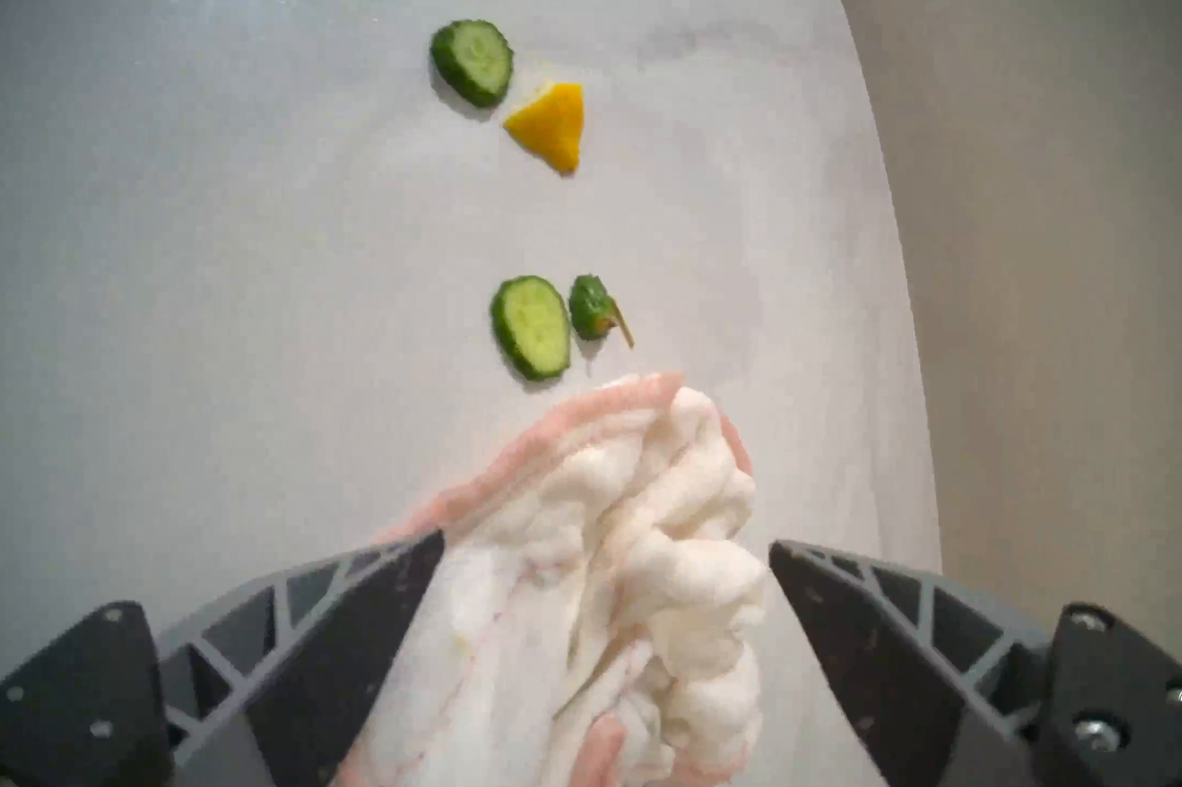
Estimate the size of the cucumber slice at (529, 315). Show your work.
True span ~ 3.0 cm
Edges: (521, 276), (542, 380)
Span in the image = sqrt((542 - 521)**2 + (380 - 276)**2) = 106 px
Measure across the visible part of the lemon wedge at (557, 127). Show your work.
True span ~ 2.4 cm
Edges: (537, 98), (579, 158)
Span in the image = sqrt((579 - 537)**2 + (158 - 98)**2) = 73 px
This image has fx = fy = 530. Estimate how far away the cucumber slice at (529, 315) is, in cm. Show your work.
Depth = focal length * true span / span in the image = 530 * 3.0 / 106 = 15.0 cm
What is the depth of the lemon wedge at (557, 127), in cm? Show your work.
Depth = focal length * true span / span in the image = 530 * 2.4 / 73 = 17.4 cm
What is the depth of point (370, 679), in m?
0.081
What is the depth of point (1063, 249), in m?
0.690
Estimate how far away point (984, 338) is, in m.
0.781
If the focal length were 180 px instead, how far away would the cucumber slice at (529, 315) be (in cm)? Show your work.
Depth = focal length * true span / span in the image = 180 * 3.0 / 106 = 5.1 cm
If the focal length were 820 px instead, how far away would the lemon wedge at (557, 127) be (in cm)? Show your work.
Depth = focal length * true span / span in the image = 820 * 2.4 / 73 = 27.0 cm
